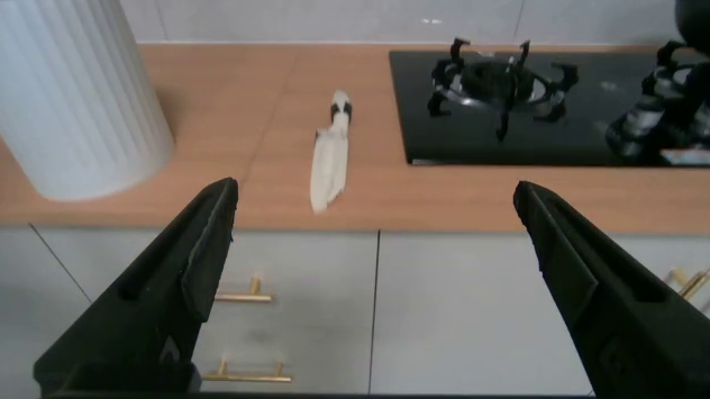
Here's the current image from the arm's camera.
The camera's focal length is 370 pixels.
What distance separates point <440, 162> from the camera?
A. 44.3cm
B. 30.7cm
A. 44.3cm
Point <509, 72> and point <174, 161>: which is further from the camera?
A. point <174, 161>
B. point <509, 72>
B. point <509, 72>
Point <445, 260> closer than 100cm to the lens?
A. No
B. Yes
B. Yes
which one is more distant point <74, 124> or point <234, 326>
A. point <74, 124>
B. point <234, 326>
B. point <234, 326>
